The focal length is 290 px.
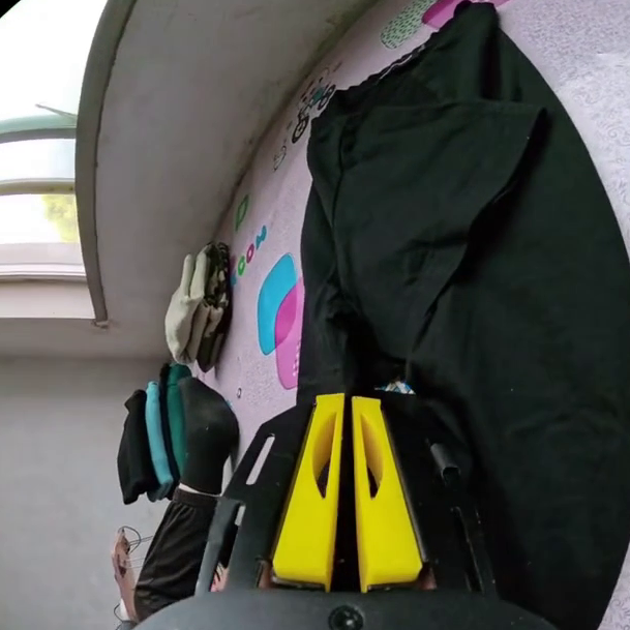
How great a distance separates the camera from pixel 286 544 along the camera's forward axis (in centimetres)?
5.1

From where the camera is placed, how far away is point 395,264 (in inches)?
7.29

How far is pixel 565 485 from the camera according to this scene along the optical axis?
0.252 feet

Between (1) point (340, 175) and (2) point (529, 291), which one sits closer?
(2) point (529, 291)

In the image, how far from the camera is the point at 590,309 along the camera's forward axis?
0.290ft

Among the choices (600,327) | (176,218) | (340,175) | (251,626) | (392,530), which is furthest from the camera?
(176,218)

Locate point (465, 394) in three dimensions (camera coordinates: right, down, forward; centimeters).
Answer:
(7.0, 3.4, 11.8)

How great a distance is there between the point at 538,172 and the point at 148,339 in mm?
1626

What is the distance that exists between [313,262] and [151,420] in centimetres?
65.6

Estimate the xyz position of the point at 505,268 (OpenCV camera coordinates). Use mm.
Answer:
(93, -28, 127)

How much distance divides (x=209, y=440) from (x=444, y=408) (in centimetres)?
38.0

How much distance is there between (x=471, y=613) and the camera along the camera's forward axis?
0.089 ft

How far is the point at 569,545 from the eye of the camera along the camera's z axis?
0.06 metres

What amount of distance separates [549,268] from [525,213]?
0.03 metres

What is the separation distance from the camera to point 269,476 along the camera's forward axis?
0.234ft

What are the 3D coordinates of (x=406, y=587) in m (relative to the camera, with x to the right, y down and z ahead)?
(0.019, 0.058, 0.041)

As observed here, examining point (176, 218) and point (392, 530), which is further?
point (176, 218)

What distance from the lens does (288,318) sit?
33.9cm

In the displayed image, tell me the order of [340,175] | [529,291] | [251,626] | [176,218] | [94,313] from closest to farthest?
[251,626]
[529,291]
[340,175]
[176,218]
[94,313]

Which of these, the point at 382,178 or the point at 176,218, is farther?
the point at 176,218

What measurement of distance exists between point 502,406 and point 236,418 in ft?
1.37

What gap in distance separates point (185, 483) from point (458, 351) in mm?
430

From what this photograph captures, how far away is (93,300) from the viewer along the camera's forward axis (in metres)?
0.97
